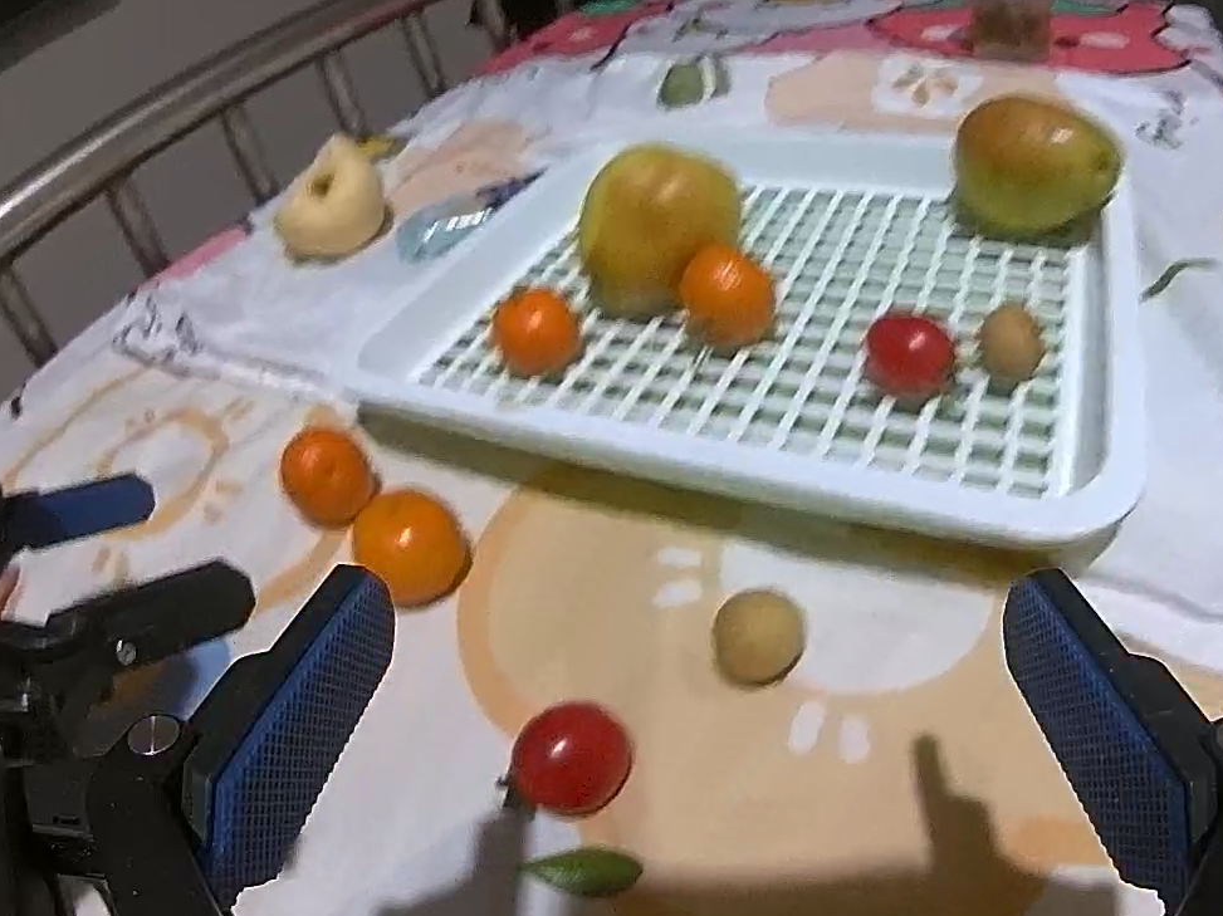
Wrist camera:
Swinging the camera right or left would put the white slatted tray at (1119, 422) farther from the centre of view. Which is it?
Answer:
left
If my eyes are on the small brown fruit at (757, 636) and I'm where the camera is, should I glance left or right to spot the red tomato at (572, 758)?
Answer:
left
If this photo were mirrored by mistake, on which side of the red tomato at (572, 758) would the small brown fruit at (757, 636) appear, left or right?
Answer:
left
